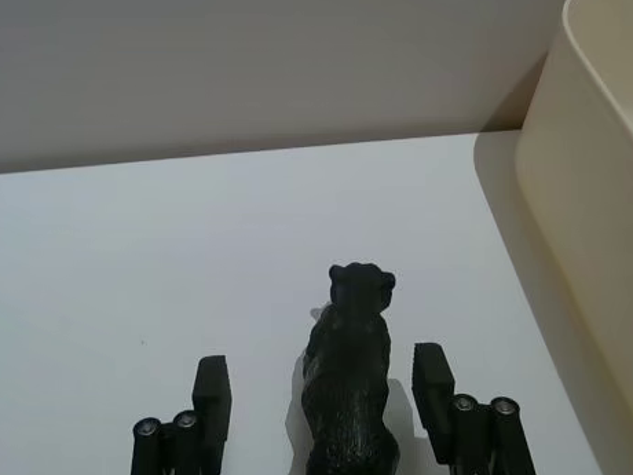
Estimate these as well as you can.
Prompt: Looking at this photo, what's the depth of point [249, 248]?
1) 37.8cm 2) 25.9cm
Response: 2)

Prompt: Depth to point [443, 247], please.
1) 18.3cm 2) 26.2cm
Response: 2)

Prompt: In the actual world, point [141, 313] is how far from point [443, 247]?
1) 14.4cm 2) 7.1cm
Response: 1)

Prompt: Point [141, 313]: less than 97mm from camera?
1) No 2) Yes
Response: 1)

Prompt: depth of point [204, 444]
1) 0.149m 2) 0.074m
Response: 1)

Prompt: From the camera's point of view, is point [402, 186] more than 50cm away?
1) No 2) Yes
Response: 1)

